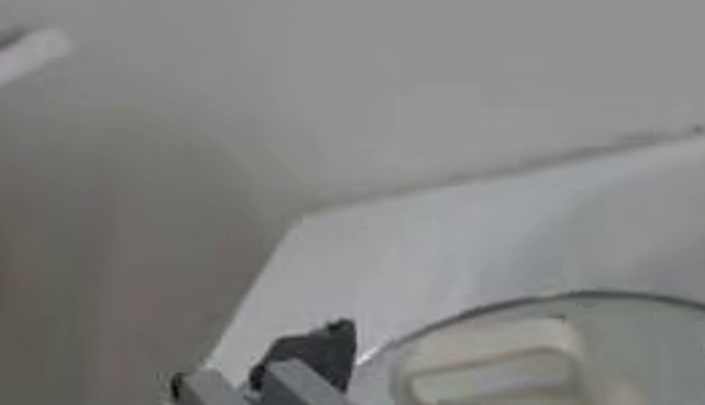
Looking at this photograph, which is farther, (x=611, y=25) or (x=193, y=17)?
(x=193, y=17)

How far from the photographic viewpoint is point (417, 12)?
28.28 inches

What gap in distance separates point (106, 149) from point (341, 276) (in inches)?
11.93

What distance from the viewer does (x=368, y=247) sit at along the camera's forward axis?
688mm

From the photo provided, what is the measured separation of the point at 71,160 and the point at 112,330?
0.178 meters

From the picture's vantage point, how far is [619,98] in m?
0.704

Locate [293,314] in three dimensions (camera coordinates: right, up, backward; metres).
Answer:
(-0.037, -0.074, -0.619)

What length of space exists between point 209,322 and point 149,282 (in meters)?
0.068

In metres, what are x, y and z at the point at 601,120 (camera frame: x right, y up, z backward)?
(0.206, 0.068, -0.716)

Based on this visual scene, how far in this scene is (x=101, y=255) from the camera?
0.889m

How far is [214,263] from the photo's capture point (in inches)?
33.96

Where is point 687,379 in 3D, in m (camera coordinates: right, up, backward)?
(0.159, -0.084, -0.411)

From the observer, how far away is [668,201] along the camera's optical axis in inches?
23.67

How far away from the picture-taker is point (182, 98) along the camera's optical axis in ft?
2.629

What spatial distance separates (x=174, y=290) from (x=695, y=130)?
0.503 meters

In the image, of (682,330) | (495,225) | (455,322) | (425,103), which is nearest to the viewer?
(682,330)

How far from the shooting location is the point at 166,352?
0.918 metres

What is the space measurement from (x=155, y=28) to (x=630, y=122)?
410 millimetres

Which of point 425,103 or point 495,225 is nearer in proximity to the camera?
point 495,225

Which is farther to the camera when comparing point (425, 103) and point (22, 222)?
point (22, 222)

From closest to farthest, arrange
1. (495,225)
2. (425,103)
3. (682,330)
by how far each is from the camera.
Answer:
(682,330) → (495,225) → (425,103)

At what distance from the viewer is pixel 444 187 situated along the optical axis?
756 mm

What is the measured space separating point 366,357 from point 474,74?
29.0 centimetres
